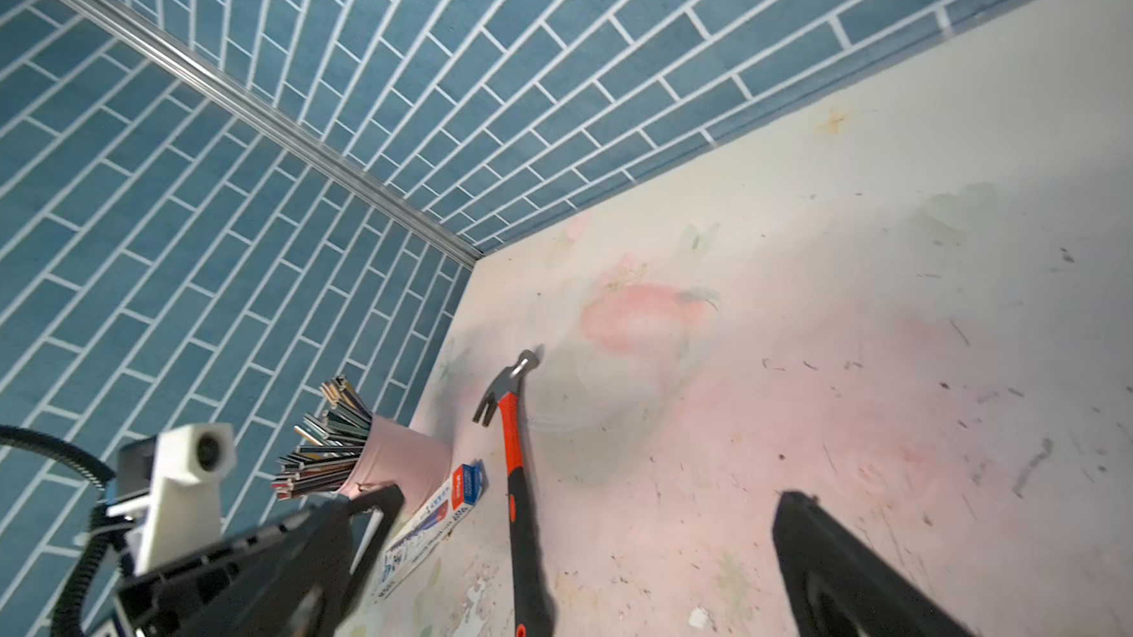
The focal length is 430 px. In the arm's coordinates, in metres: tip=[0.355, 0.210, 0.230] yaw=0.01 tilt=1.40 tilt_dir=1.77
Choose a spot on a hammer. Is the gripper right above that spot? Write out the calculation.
Hammer: pixel (531, 614)
Spot straight below the gripper: below the picture
Gap right in the picture ≈ -0.245 m
Gap up in the picture ≈ 0.051 m
Picture right, in the arm's axes = (cos(yaw), sin(yaw)) = (cos(0.01), sin(0.01)) = (1.000, 0.010)
Picture up, in the arm's axes = (-sin(yaw), cos(yaw)) = (-0.010, 1.000)
Move = gap right · picture right + gap up · picture up = -0.245 · (1.000, 0.010) + 0.051 · (-0.010, 1.000) = (-0.246, 0.049) m
Goal = tip + move = (0.355, 0.210) + (-0.246, 0.049) = (0.109, 0.259) m
Length of the move = √((-0.246)² + 0.049²) = 0.251 m
Lined up (within 0.02 m)? 0.251 ≥ 0.02, so no
